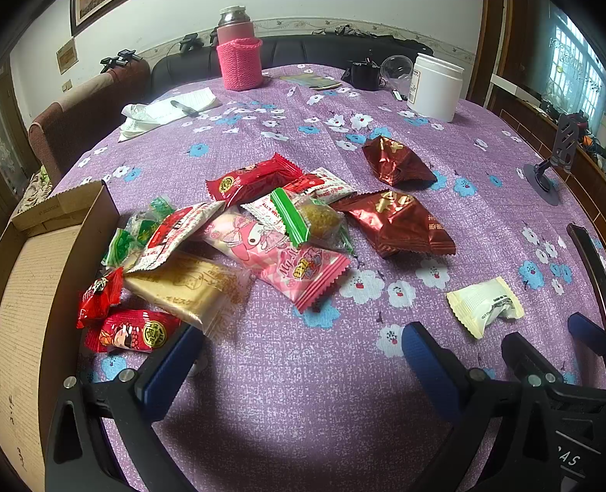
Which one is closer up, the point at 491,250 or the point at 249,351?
That's the point at 249,351.
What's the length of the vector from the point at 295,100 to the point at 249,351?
Roughly 34.5cm.
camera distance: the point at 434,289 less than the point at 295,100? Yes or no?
Yes
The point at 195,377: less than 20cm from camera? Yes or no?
Yes
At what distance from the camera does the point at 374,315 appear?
11.7cm or so.
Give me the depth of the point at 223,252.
Close to 13.0cm.
